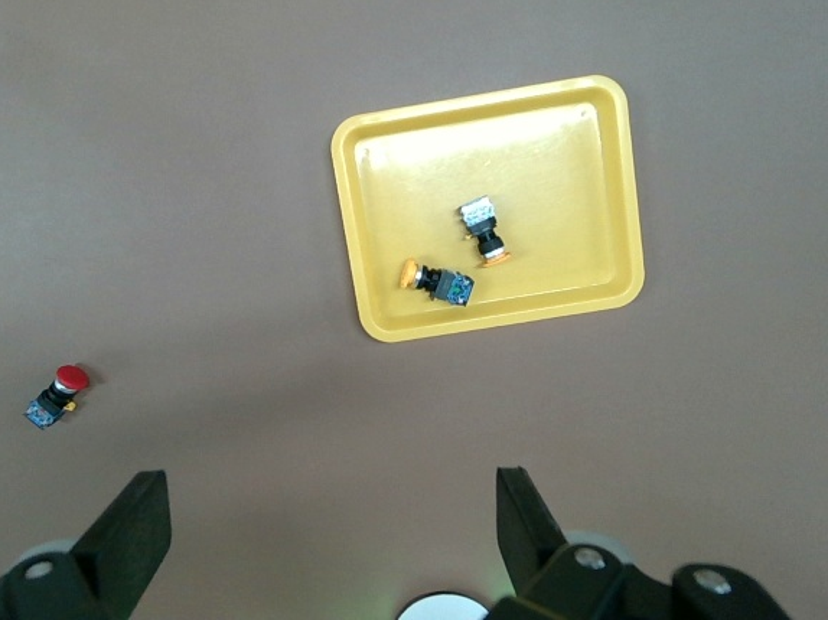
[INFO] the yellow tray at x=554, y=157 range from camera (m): 0.648
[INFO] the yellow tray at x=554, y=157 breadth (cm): 33.4
